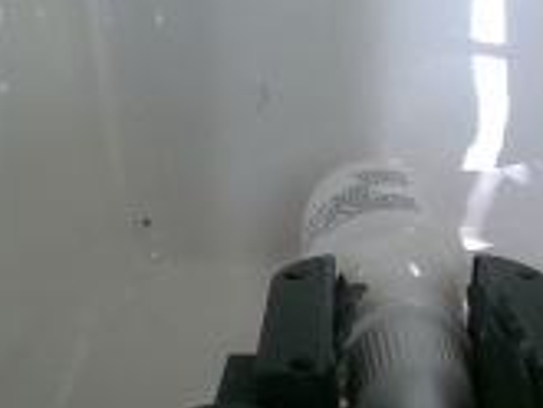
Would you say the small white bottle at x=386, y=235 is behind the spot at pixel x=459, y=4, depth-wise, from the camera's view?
no

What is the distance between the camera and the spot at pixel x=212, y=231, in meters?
approx. 0.187m

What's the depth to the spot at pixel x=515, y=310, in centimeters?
approx. 8.6cm

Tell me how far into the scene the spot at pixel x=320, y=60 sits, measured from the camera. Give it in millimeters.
approx. 176mm

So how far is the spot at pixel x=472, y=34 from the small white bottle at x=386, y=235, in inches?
approx. 2.7in

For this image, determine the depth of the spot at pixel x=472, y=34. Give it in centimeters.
approx. 17.3cm

